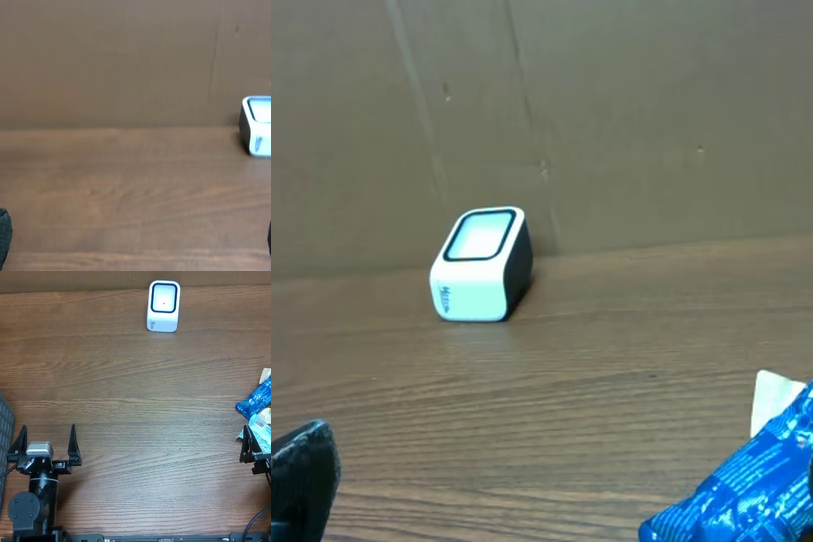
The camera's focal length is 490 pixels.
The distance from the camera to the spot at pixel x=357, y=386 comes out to 47 cm.
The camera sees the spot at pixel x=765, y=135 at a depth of 54 cm.
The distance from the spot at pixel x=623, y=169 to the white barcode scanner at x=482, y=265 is 22 cm.
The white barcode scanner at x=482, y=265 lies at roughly 52 cm from the camera.
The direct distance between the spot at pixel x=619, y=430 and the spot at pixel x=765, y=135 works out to 39 cm.
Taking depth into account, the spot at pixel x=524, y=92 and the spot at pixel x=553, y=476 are 44 cm apart.
